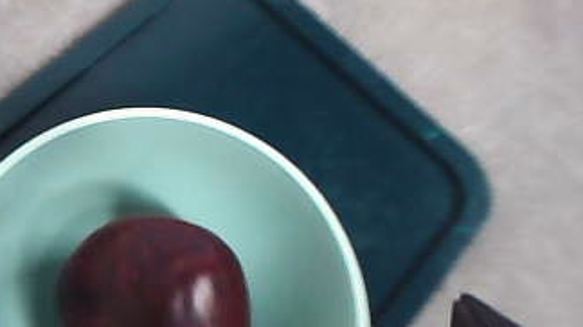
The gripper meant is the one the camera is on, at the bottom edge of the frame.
Operator: you're the gripper. is the dark maroon plum at pixel (155, 320) less than 4.6 centimetres from your fingertips?
Robot: Nope
Operator: Where along the depth axis is the teal bowl at pixel (306, 216), counting from the camera? Measure in centimeters. Use a full sentence.
Robot: The z-distance from the camera to the teal bowl at pixel (306, 216) is 25.7 centimetres.
Operator: Ignoring left-right and up-down, how far ahead of the fingers along the tool axis is the dark tray at pixel (249, 45)? Measure in centimeters. Use a full sentence.
Robot: The dark tray at pixel (249, 45) lies ahead of the gripper tips, along the gripper axis, by 22.0 centimetres.
